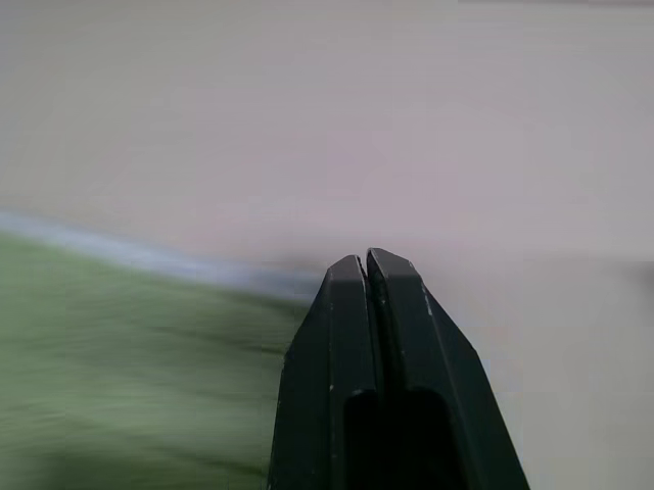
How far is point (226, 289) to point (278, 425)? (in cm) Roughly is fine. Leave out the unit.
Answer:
6
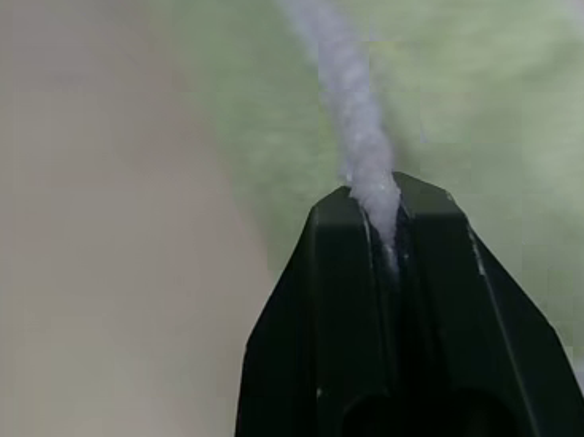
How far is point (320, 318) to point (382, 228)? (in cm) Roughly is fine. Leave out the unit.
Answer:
2
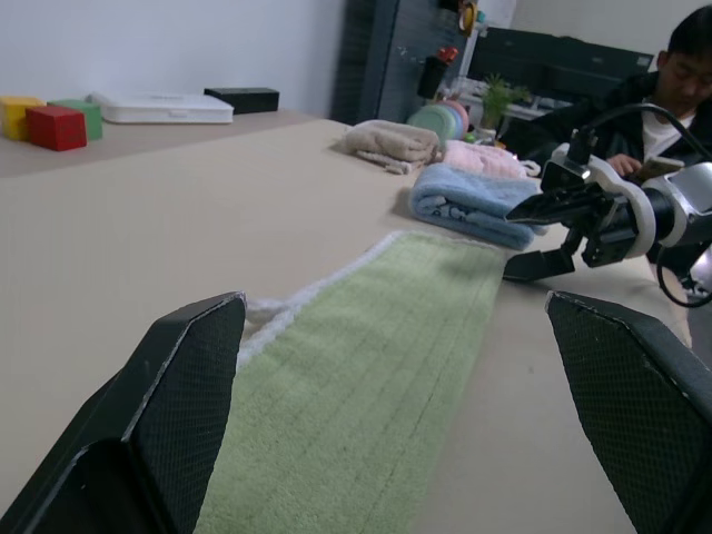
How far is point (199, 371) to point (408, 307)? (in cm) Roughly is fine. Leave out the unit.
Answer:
23
